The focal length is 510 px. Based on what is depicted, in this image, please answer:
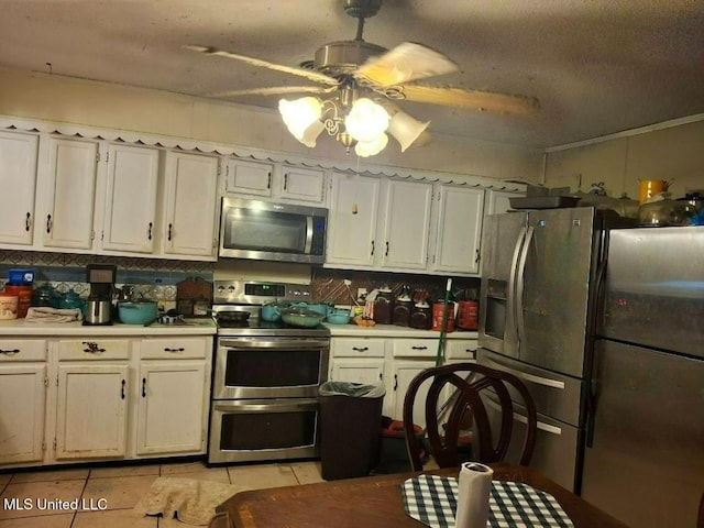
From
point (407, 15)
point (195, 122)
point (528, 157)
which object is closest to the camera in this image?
point (407, 15)

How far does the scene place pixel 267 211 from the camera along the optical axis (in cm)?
348

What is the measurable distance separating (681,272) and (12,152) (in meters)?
3.61

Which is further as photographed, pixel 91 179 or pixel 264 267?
pixel 264 267

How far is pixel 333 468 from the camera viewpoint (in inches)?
123

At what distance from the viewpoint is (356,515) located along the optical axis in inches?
52.2

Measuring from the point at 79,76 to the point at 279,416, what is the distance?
2.47 metres

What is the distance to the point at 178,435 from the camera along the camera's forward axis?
3150 mm

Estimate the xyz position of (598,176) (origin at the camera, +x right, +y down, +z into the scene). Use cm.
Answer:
(182, -64, 377)

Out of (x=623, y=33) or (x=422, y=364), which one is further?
(x=422, y=364)

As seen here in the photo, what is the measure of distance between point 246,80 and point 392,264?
1.64 meters

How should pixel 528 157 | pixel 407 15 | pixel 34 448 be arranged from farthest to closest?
pixel 528 157 > pixel 34 448 > pixel 407 15

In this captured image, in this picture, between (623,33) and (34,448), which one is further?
(34,448)

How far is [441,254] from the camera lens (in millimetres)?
3949

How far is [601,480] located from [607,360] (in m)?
0.61

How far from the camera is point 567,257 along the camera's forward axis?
2801 mm

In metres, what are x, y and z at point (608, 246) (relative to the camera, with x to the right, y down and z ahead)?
(1.33, -0.09, 2.64)

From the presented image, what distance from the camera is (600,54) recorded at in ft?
7.50

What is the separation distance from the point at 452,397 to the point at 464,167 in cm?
185

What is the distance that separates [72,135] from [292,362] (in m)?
1.94

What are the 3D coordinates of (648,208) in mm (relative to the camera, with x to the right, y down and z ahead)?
(1544, -289, 2664)

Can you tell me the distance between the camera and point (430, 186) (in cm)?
391

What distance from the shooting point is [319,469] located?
130 inches
